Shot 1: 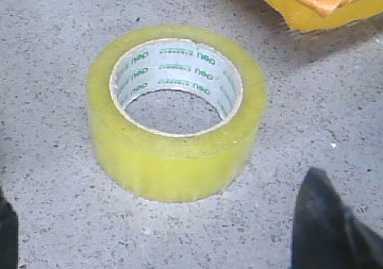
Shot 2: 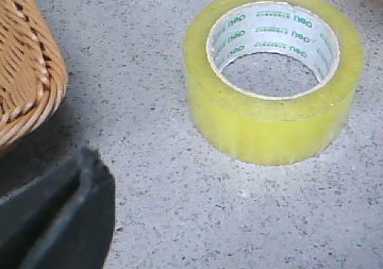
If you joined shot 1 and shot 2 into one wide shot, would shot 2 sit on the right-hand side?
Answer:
no
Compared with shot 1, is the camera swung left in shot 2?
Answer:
yes
